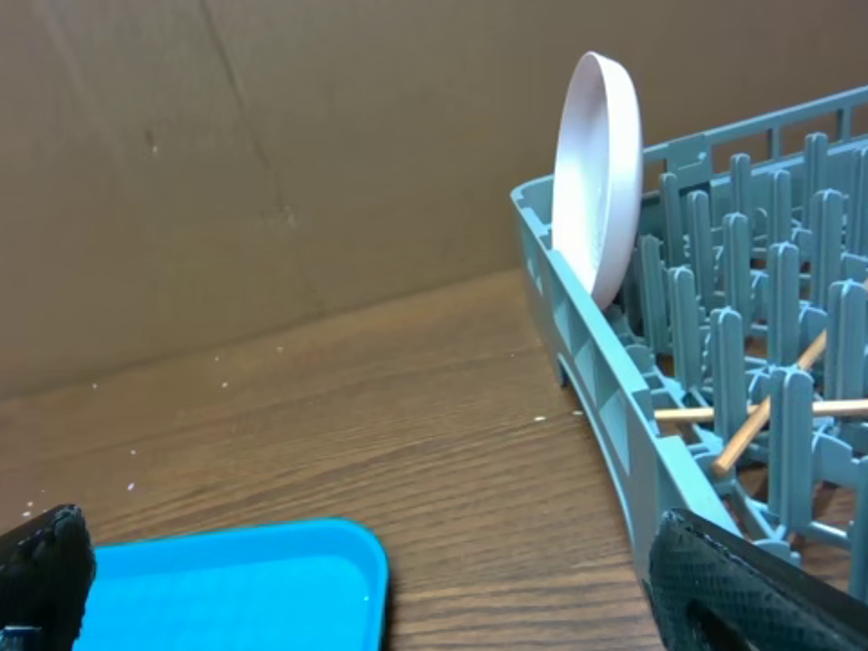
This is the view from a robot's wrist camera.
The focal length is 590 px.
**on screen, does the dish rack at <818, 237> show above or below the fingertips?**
above

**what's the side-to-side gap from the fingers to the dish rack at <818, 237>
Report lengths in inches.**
right: 12 inches

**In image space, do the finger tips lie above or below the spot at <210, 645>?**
above

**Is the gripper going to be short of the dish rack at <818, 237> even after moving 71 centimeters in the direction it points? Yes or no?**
no

